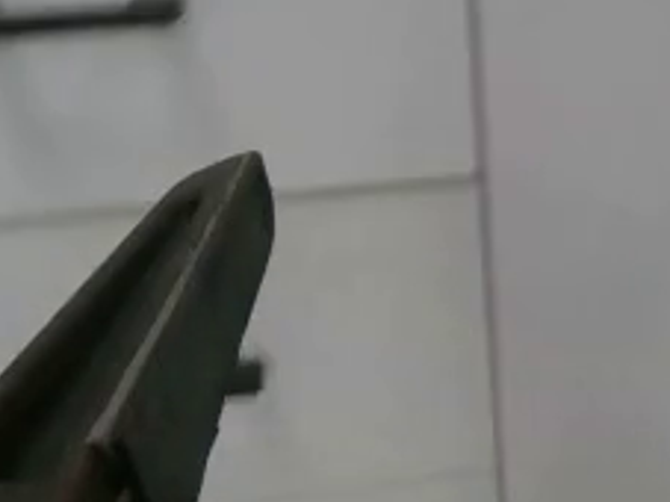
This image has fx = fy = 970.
depth reading for the surface at (x=213, y=146) (inches)	20.2
the surface at (x=208, y=143) depth value (inches)	20.1
lens-to-surface at (x=119, y=284) distance (inches)	4.3
the surface at (x=181, y=155) minus the surface at (x=95, y=370) depth (inches)	16.4
